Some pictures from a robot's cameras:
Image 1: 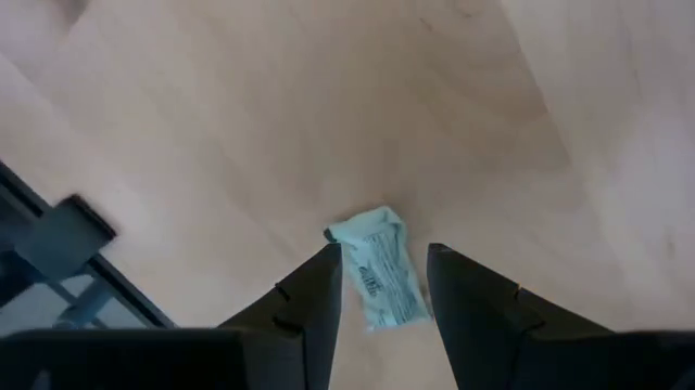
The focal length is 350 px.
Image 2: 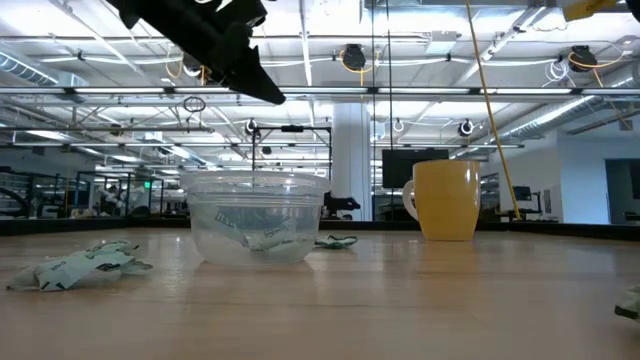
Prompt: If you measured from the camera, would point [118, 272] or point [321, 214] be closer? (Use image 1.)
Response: Of point [118, 272] and point [321, 214], the shallower in depth is point [321, 214].

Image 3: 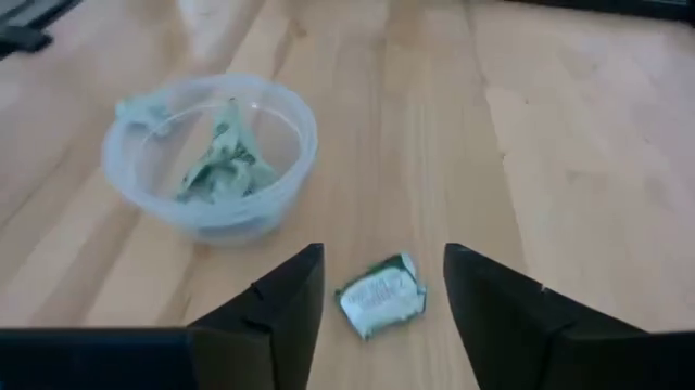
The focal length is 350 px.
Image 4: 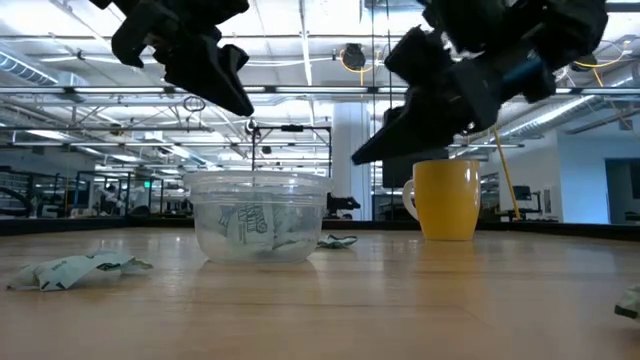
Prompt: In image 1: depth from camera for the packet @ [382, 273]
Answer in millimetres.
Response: Relative to the camera, the packet @ [382, 273] sits at a depth of 137 mm.

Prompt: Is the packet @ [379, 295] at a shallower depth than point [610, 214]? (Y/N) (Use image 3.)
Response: Y

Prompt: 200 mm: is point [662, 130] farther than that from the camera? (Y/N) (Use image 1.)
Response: N

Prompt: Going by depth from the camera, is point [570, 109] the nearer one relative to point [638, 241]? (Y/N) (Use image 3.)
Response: N

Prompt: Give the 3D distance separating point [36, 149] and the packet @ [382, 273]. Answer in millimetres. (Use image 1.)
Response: Point [36, 149] and the packet @ [382, 273] sit about 147 mm from each other.

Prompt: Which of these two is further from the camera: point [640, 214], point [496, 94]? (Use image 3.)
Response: Between point [640, 214] and point [496, 94], the object deeper in the scene is point [496, 94].

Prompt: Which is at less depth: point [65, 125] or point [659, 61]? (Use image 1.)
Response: Of point [659, 61] and point [65, 125], the one nearer the lens is point [659, 61].

